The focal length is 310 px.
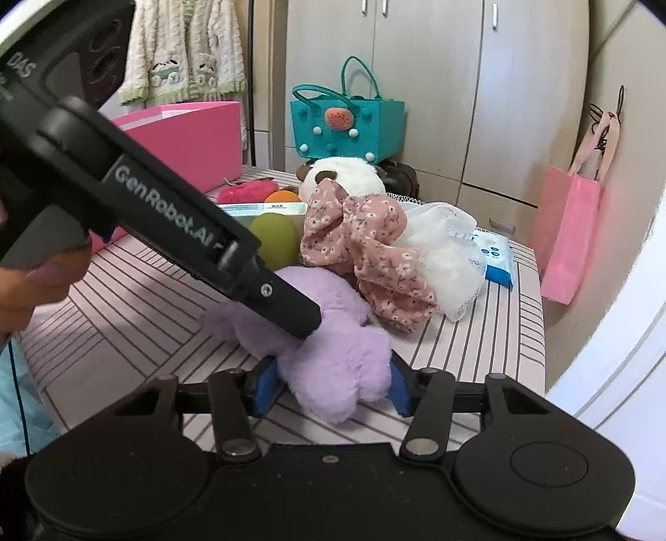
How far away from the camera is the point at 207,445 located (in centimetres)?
12.8

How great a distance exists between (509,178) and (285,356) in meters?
1.017

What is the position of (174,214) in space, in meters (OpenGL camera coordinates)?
(-0.041, 0.019, -0.073)

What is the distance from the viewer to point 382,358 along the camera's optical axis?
12.6 cm

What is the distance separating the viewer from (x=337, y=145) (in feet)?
2.897

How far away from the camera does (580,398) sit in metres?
0.396

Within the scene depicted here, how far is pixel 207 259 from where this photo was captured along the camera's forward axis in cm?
8.1

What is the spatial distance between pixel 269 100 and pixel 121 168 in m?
1.427

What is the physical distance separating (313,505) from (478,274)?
7.48 inches

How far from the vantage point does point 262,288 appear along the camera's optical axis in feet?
0.349

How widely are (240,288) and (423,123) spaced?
1.016m

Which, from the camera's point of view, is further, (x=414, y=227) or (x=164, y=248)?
(x=414, y=227)

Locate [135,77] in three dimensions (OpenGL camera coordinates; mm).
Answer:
(-725, 787, -782)

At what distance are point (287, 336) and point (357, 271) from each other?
0.059 m

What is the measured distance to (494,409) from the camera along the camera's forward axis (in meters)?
0.070

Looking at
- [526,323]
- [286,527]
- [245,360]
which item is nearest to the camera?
[286,527]

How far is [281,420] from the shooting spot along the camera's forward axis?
0.145 meters

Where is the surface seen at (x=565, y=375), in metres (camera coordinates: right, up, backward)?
(0.408, -0.150, -0.406)

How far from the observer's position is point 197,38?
2.879ft

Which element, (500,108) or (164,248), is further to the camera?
(500,108)

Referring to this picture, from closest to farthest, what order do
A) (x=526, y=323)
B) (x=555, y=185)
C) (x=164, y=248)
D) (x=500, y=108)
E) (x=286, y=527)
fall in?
(x=286, y=527) < (x=164, y=248) < (x=526, y=323) < (x=555, y=185) < (x=500, y=108)

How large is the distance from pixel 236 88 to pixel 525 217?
1252mm
